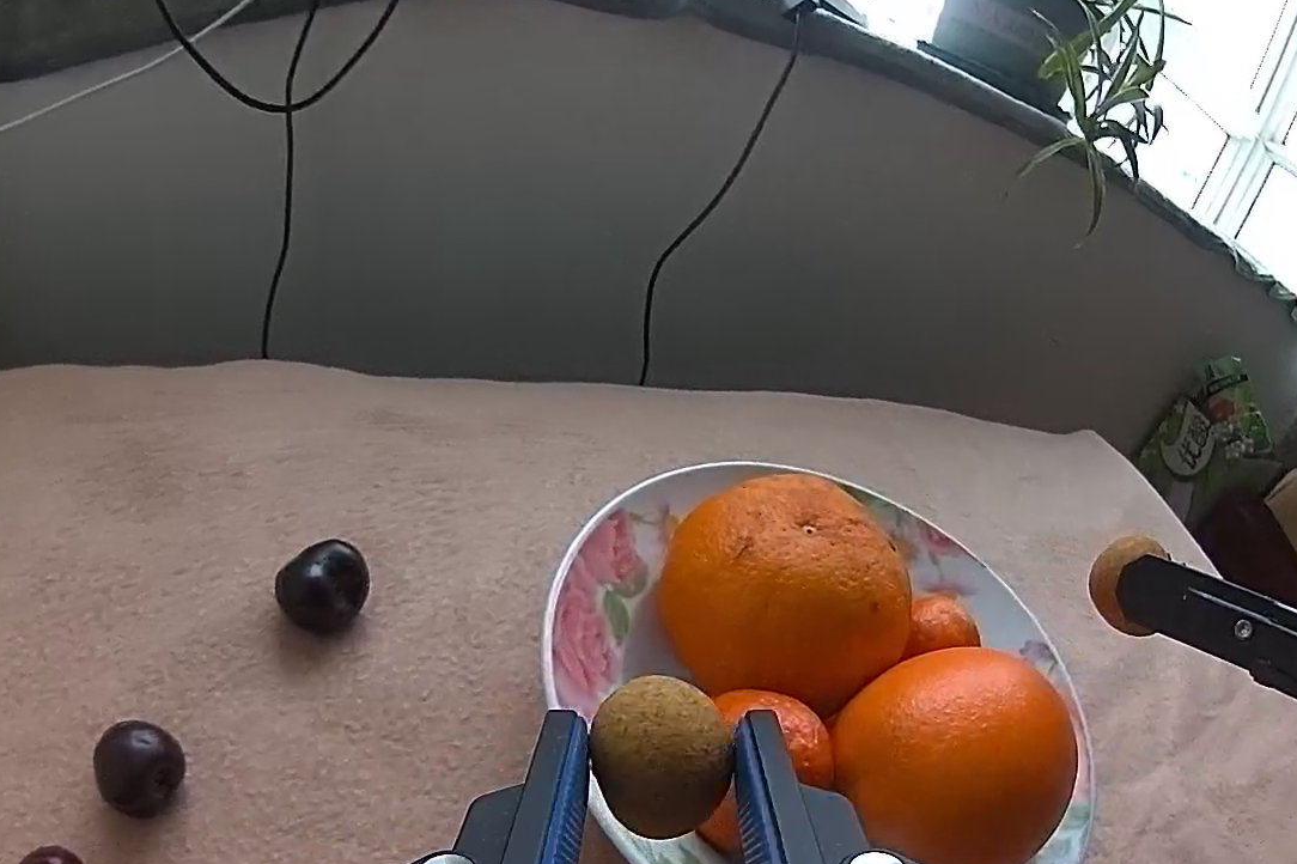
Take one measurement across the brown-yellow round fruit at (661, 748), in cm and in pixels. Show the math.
Actual size ≈ 2.8 cm
Edge pixels: (661, 676), (661, 838)
Apparent size = 838 − 676 = 162 px
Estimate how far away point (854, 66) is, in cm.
37.7
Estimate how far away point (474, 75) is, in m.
0.324
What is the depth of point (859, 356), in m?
0.545
